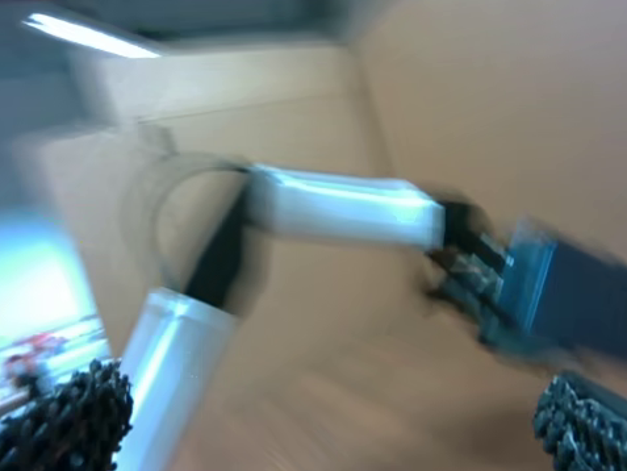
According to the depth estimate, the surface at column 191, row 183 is 34 inches from the camera.
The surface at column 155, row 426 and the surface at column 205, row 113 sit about 25 inches from each other.
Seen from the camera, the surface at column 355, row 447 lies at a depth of 25 inches.
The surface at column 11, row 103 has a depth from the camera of 100 inches.
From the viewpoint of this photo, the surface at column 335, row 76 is 39 inches away.
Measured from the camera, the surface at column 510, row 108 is 28 inches away.
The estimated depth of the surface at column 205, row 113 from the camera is 34 inches.
